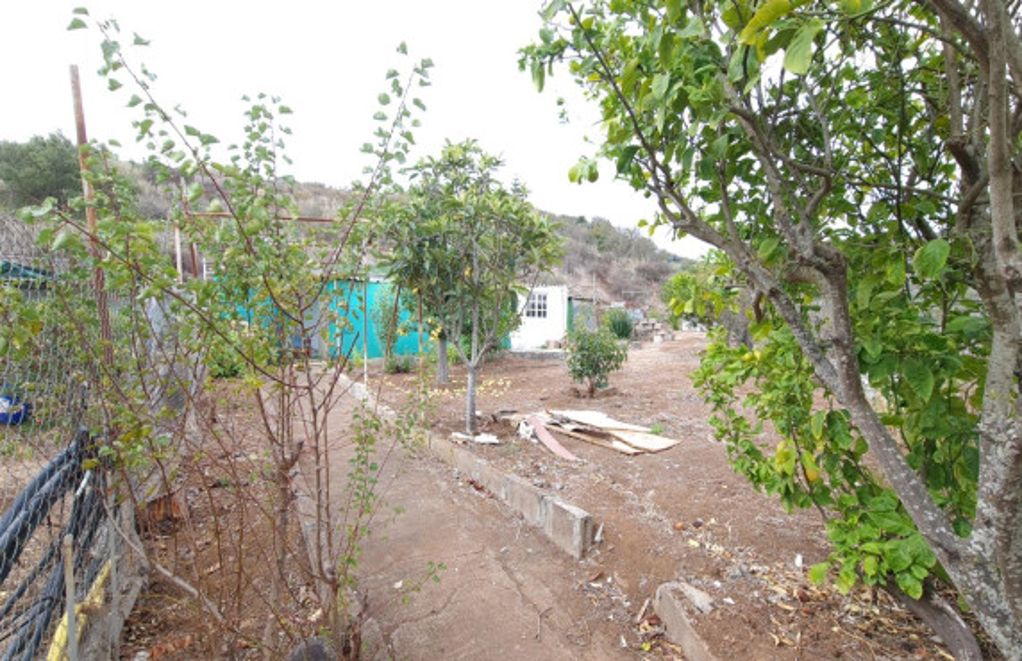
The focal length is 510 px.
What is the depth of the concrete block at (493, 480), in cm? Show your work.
Opposite edges: (479, 460), (506, 500)
Physical size ≈ 42.0 cm
Apparent size = √((506 - 479)² + (500 - 460)²) = 48 px
Depth = focal length · physical size / apparent size = 510 · 42.0 / 48 = 446.2 cm
